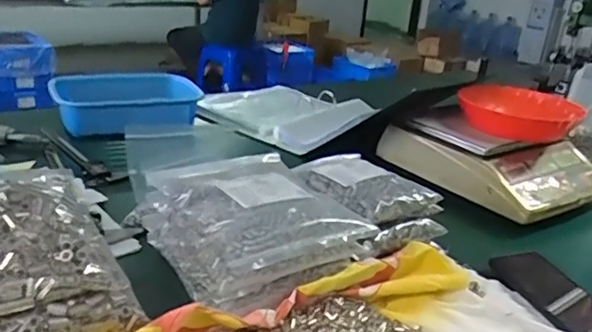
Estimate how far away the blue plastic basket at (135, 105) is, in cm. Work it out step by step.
Edge pixels: (57, 106), (204, 95)
Physical size ≈ 31.2 cm
Size in the image = √((204 - 57)² + (106 - 95)²) = 147 px
Focal length ≈ 560 px
Depth = focal length × physical size / size in the image = 560 × 31.2 / 147 = 118.9 cm
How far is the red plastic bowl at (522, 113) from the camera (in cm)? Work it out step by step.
Edge pixels: (457, 95), (585, 116)
Physical size ≈ 23.5 cm
Size in the image = √((585 - 457)² + (116 - 95)²) = 130 px
Depth = focal length × physical size / size in the image = 560 × 23.5 / 130 = 101.2 cm
